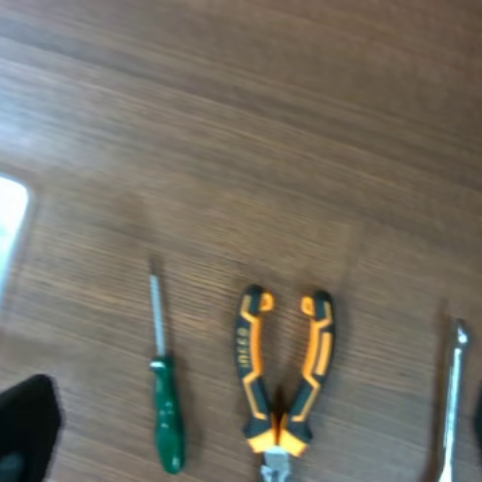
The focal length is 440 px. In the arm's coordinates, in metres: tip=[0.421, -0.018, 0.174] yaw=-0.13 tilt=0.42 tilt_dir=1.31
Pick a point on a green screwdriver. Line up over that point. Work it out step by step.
Green screwdriver: pixel (169, 417)
Spot straight below the gripper: (253, 294)
Error right in the picture ~ -0.053 m
Error up in the picture ~ -0.079 m
Picture right, in the arm's axes = (cos(yaw), sin(yaw)) = (cos(-0.13), sin(-0.13)) = (0.992, -0.130)
Picture up, in the arm's axes = (-sin(yaw), cos(yaw)) = (0.130, 0.992)
Move = error right * picture right + error up * picture up = -0.053 * (0.992, -0.130) + (-0.079) * (0.130, 0.992) = (-0.063, -0.071) m
Goal = tip + move = (0.421, -0.018) + (-0.063, -0.071) = (0.358, -0.089) m
Distance to move = sqrt((-0.063)**2 + (-0.071)**2) = 0.095 m
Already lined up (within 0.02 m)? 0.095 >= 0.02, so no
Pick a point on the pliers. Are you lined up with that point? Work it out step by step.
Pliers: pixel (279, 435)
Spot straight below the gripper: (253, 294)
Error right in the picture ~ 0.016 m
Error up in the picture ~ -0.092 m
Picture right, in the arm's axes = (cos(yaw), sin(yaw)) = (cos(-0.13), sin(-0.13)) = (0.992, -0.130)
Picture up, in the arm's axes = (-sin(yaw), cos(yaw)) = (0.130, 0.992)
Move = error right * picture right + error up * picture up = 0.016 * (0.992, -0.130) + (-0.092) * (0.130, 0.992) = (0.004, -0.093) m
Goal = tip + move = (0.421, -0.018) + (0.004, -0.093) = (0.425, -0.111) m
Distance to move = sqrt(0.004**2 + (-0.093)**2) = 0.093 m
Lined up (within 0.02 m)? 0.093 >= 0.02, so no
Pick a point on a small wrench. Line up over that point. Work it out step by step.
Small wrench: pixel (457, 340)
Spot straight below the gripper: (253, 294)
Error right in the picture ~ 0.136 m
Error up in the picture ~ -0.034 m
Picture right, in the arm's axes = (cos(yaw), sin(yaw)) = (cos(-0.13), sin(-0.13)) = (0.992, -0.130)
Picture up, in the arm's axes = (-sin(yaw), cos(yaw)) = (0.130, 0.992)
Move = error right * picture right + error up * picture up = 0.136 * (0.992, -0.130) + (-0.034) * (0.130, 0.992) = (0.130, -0.051) m
Goal = tip + move = (0.421, -0.018) + (0.130, -0.051) = (0.551, -0.069) m
Distance to move = sqrt(0.130**2 + (-0.051)**2) = 0.140 m
Already lined up (within 0.02 m)? 0.140 >= 0.02, so no
